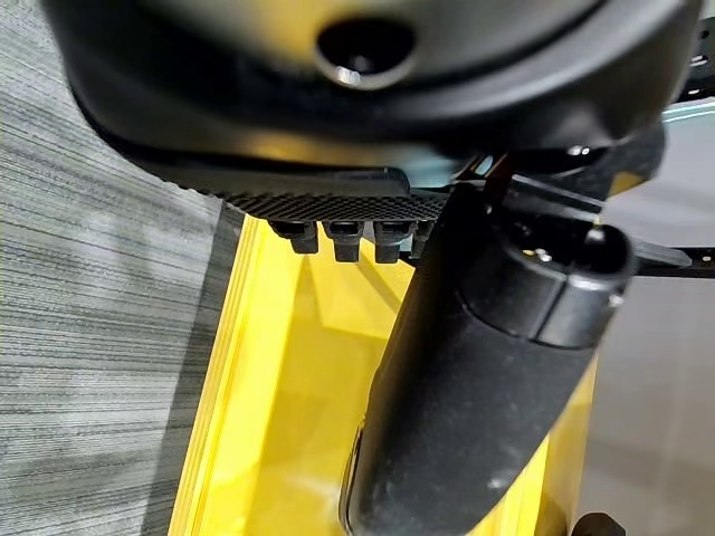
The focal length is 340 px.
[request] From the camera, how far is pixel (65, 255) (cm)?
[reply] Somewhere near 50.9 centimetres.
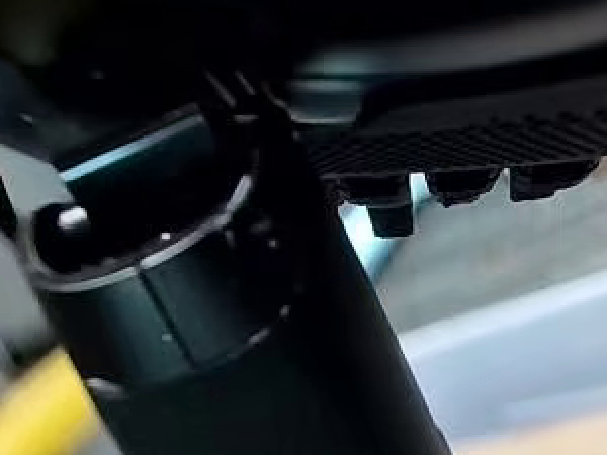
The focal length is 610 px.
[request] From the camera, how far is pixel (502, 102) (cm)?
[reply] Somewhere near 5.6 centimetres.
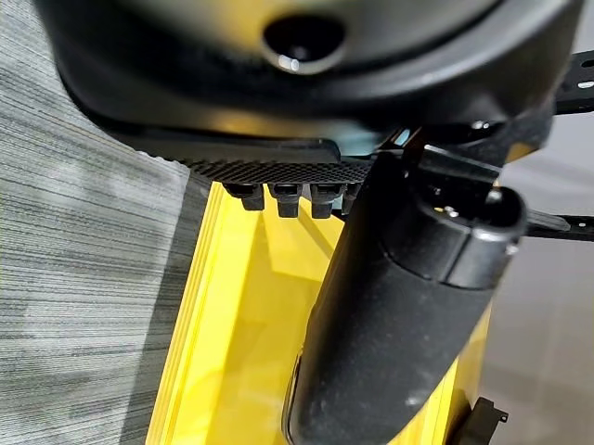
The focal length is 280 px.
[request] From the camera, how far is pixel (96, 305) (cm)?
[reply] Somewhere near 58.3 centimetres.
